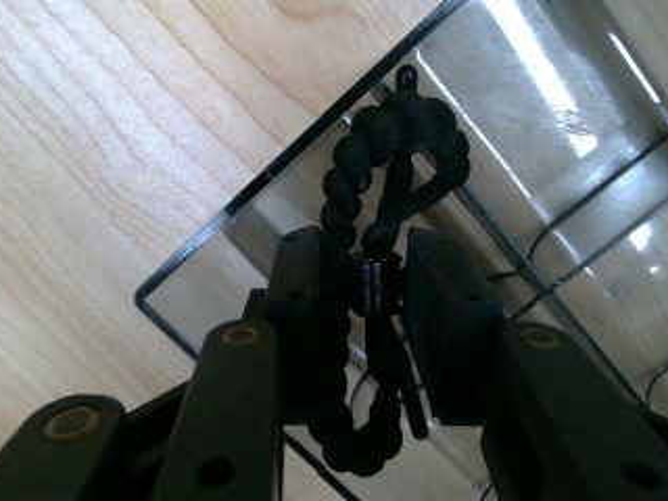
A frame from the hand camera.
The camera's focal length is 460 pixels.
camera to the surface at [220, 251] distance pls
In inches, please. About 5.0 in
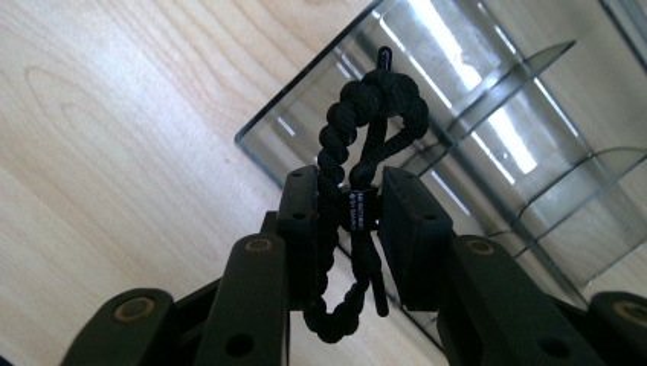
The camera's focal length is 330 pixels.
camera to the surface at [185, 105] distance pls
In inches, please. About 6.2 in
